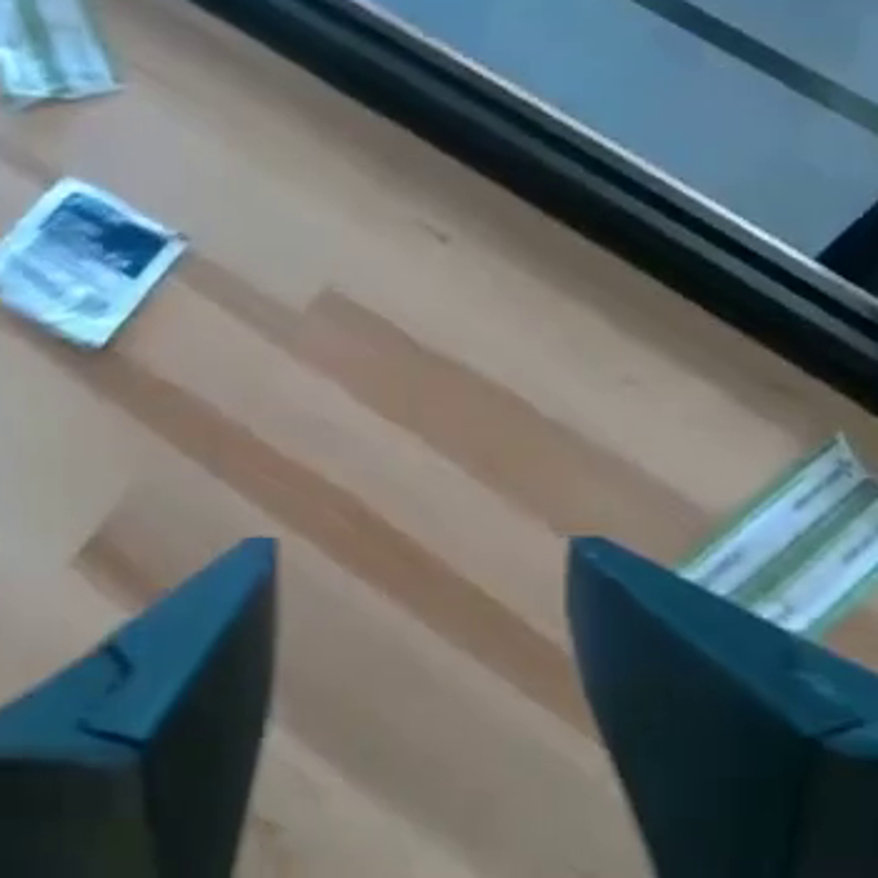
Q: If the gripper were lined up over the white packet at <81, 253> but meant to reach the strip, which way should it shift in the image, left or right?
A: Right.
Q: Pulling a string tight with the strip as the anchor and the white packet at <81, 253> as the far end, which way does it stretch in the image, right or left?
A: Left.
